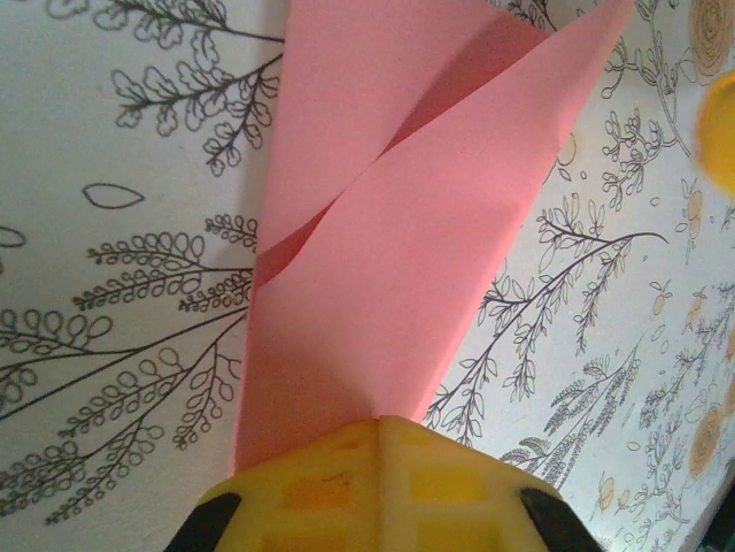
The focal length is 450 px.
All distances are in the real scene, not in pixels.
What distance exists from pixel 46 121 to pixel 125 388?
37mm

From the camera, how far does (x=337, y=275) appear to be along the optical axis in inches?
3.23

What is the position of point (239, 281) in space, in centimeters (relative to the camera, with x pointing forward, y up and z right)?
(7.3, -0.1, -2.1)

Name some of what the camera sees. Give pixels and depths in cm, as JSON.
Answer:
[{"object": "paper", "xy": [391, 265], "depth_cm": 8.8}]

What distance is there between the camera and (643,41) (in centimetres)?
13.3

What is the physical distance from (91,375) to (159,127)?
0.036 m

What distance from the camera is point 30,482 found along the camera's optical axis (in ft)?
0.197

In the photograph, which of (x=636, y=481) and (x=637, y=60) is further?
(x=636, y=481)

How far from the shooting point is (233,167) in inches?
2.72

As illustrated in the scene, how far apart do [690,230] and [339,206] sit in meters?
0.165

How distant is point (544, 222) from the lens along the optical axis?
0.119 meters

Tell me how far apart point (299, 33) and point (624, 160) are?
112 mm

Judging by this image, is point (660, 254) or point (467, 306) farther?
point (660, 254)

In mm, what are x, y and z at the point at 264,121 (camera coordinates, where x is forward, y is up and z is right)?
(71, 25, -17)

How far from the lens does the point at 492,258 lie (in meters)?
0.106

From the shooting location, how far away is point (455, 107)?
0.297 ft

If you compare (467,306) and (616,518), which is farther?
(616,518)

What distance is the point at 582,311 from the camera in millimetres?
138
